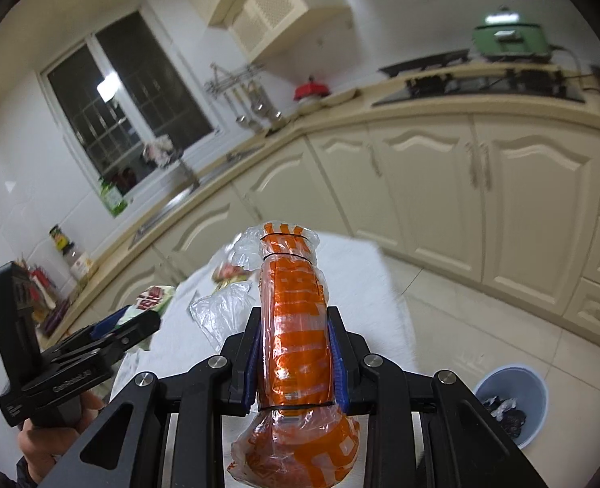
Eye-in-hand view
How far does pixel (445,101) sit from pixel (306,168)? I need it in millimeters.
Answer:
758
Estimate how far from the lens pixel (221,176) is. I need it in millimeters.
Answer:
983
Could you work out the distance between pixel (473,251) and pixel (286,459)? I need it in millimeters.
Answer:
948
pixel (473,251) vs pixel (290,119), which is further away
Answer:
pixel (290,119)
